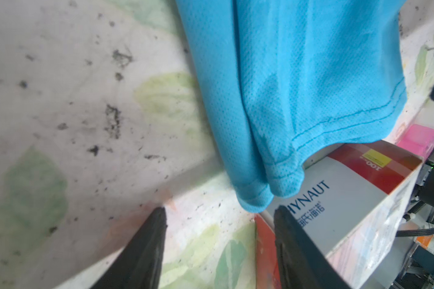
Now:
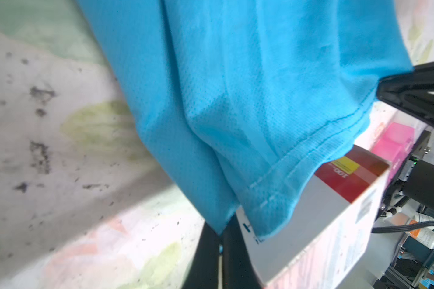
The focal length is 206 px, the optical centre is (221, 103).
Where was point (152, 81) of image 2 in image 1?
[221, 53]
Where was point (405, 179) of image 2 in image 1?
[422, 184]
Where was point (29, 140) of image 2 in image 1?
[106, 103]
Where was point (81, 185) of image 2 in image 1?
[143, 154]
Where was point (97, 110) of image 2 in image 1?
[165, 79]
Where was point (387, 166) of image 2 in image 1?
[419, 161]
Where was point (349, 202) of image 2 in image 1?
[386, 193]
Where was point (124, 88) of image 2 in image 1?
[195, 58]
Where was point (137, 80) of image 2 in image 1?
[208, 51]
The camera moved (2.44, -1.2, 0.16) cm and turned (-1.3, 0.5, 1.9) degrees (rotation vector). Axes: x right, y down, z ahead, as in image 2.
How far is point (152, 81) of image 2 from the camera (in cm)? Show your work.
Match in image 1: (221, 53)
Lens distortion: small
With the camera's turn undone = (221, 53) rotated by (1.3, -0.5, -1.9) degrees = (217, 48)
Parallax in x = 217 - 152 = 65 px
Pixels from centre = 217 - 221 = -4 px
Depth = (focal length · move right - pixels from centre · move ahead) / parallax = (206 · 2.44 - (-4) · 0.16) / 65 = (502.64 - (-0.64)) / 65 = 503.28 / 65 = 7.7 cm
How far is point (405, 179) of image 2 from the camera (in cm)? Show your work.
Match in image 1: (422, 184)
Lens distortion: small, but non-square pixels can throw off triangulation
Depth ≈ 33.6 cm
